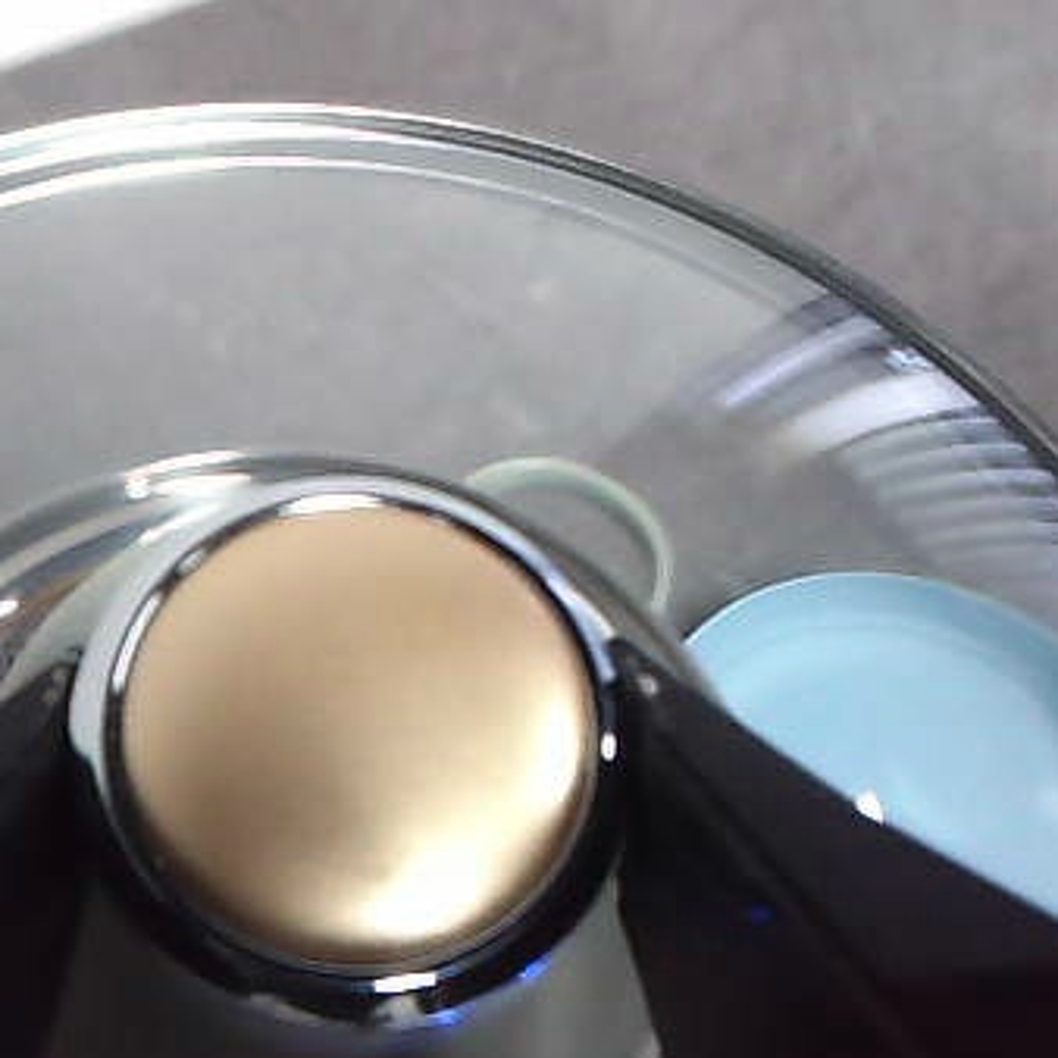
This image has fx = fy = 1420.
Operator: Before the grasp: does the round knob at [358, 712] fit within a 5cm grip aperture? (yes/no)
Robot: Yes
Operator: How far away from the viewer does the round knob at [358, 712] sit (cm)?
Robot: 10.5
